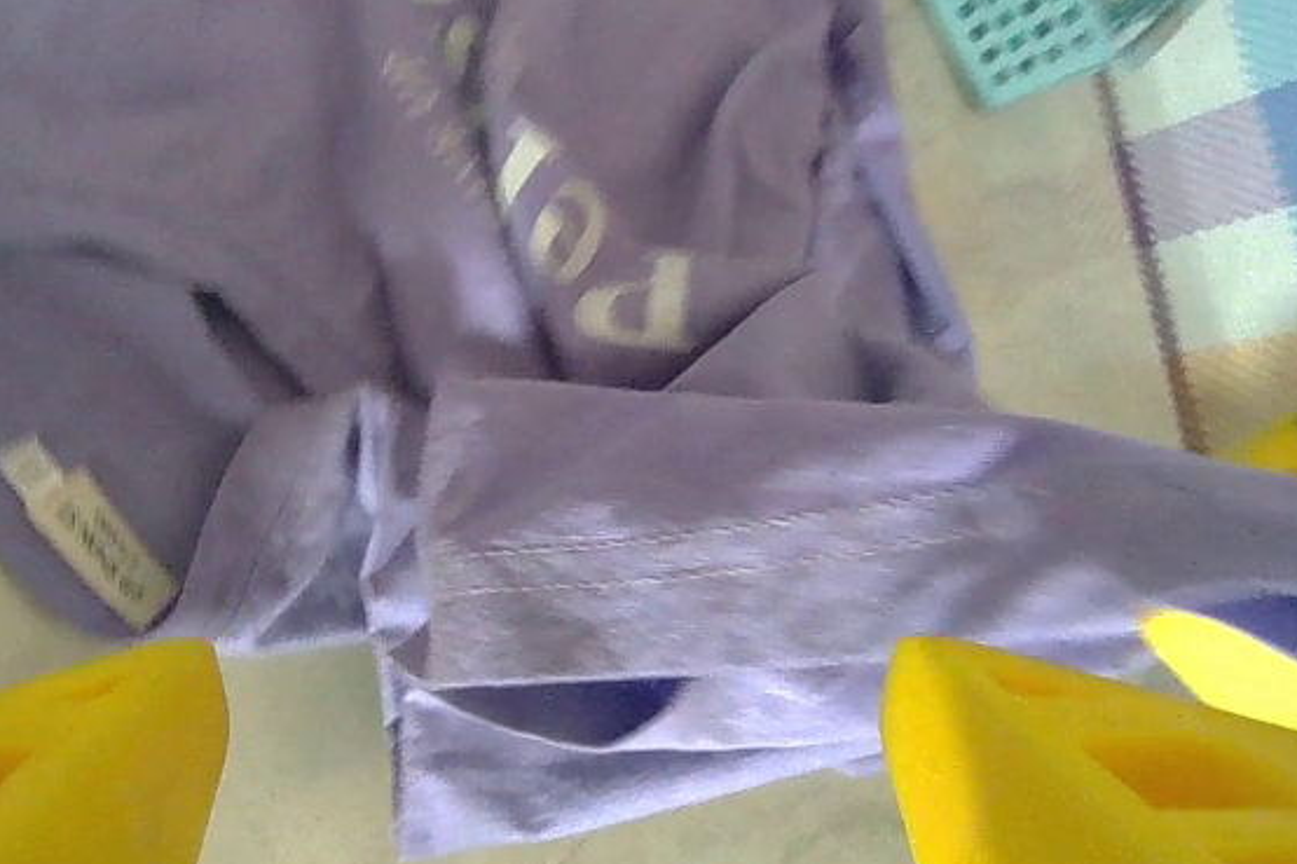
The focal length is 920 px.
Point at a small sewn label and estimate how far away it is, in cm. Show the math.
Location: (69, 506)
Edge pixels: (16, 446), (160, 614)
Apparent size = sqrt((160 - 16)**2 + (614 - 446)**2) = 221 px
True size ~ 5.3 cm
Depth = focal length * true size / apparent size = 920 * 5.3 / 221 = 22.1 cm
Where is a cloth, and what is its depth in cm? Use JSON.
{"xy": [385, 162], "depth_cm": 27.4}
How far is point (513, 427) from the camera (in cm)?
18.4
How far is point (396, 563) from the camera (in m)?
0.24
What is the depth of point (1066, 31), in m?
0.50
